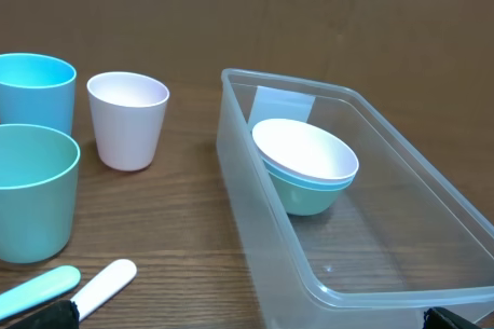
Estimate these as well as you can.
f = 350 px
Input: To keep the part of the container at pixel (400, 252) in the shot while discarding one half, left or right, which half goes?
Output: left
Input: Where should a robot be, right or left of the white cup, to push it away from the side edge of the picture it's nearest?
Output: left
